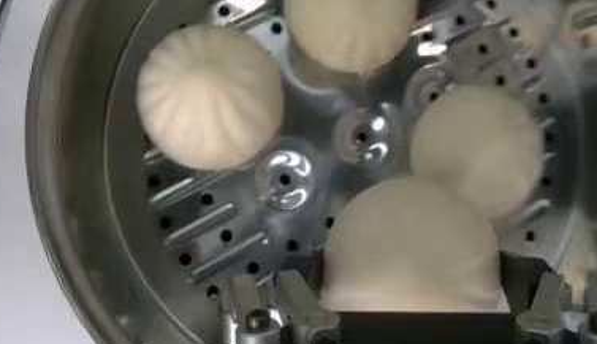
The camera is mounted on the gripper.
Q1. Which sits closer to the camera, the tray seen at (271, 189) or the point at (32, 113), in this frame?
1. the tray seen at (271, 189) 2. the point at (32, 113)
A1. 2.

